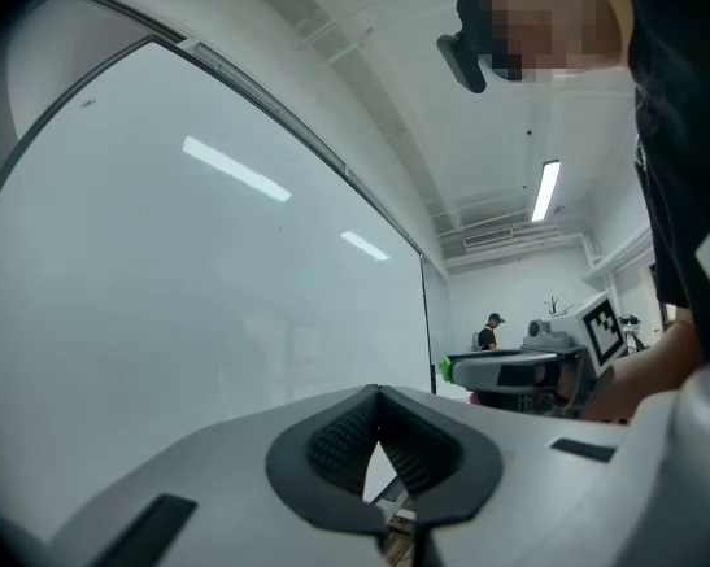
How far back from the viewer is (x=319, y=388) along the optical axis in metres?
0.341

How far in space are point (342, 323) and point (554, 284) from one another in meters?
4.236

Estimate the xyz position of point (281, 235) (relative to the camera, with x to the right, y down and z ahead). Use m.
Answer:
(-0.132, -0.085, 0.338)

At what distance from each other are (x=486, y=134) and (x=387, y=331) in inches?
104.25

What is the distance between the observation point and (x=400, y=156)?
2228mm

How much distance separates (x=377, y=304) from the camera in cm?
55.8

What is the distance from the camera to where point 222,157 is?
0.847 feet

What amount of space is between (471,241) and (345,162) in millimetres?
2941

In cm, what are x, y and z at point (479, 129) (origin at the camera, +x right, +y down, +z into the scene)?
(138.5, -181.8, 165.0)

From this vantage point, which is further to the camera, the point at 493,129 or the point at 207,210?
the point at 493,129

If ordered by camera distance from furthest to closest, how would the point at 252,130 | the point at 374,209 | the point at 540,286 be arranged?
the point at 540,286
the point at 374,209
the point at 252,130

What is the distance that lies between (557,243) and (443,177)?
257.3 centimetres

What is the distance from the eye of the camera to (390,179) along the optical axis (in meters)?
1.894

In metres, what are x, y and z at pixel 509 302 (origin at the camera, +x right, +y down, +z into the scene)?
(2.870, 0.358, 2.994)

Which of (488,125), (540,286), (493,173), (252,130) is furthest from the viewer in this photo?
(540,286)

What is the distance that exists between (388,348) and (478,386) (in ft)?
1.420

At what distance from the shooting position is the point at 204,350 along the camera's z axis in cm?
21.1

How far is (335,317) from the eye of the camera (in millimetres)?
413

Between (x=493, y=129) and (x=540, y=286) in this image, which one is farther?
(x=540, y=286)

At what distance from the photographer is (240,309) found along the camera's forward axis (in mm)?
262

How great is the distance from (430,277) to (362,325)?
2358mm

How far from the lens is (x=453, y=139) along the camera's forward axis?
6.079 feet

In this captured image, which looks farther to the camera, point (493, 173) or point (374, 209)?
point (493, 173)
